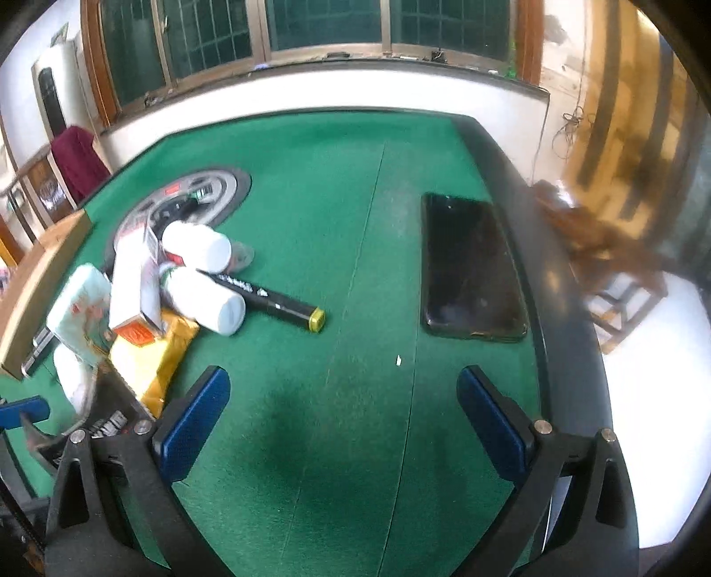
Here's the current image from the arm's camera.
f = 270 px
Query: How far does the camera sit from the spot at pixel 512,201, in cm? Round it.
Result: 25
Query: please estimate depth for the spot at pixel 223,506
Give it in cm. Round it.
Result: 11
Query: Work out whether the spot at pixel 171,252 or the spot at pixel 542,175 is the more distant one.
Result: spot at pixel 542,175
